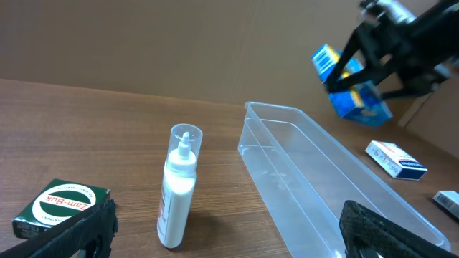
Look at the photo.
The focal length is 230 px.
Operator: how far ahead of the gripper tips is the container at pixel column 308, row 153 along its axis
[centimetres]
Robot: Estimated 31.4 centimetres.
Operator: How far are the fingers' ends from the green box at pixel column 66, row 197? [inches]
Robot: roughly 9.5 inches
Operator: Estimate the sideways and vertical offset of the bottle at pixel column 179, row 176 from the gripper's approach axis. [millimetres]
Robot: The sideways and vertical offset from the gripper's axis to the bottle at pixel column 179, row 176 is 46 millimetres to the left and 61 millimetres down.
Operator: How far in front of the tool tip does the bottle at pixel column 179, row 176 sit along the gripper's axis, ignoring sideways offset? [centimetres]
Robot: 10.3 centimetres in the pointing direction.
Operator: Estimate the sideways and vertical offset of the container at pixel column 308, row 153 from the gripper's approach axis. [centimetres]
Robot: Go 15.2 centimetres to the right and 16.8 centimetres down.
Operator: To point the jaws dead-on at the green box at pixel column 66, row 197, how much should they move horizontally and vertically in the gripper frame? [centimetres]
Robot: To center the green box at pixel column 66, row 197 on the tool axis, the gripper moves 18.0 centimetres to the left and 10.6 centimetres down.
